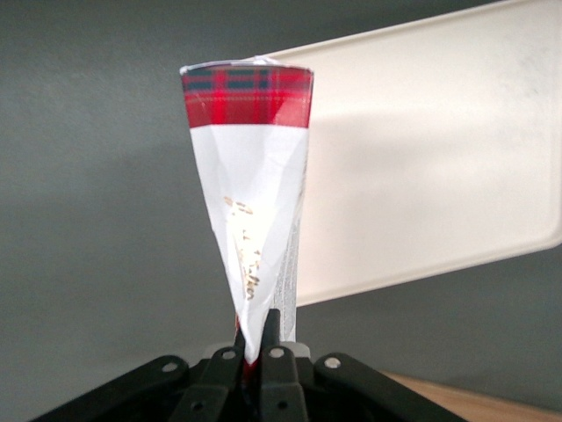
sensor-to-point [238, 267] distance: 118mm
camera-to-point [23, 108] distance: 323mm
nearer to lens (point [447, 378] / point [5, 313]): point [5, 313]
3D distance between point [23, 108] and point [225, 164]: 321mm
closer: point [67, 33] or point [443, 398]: point [67, 33]
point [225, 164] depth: 115mm
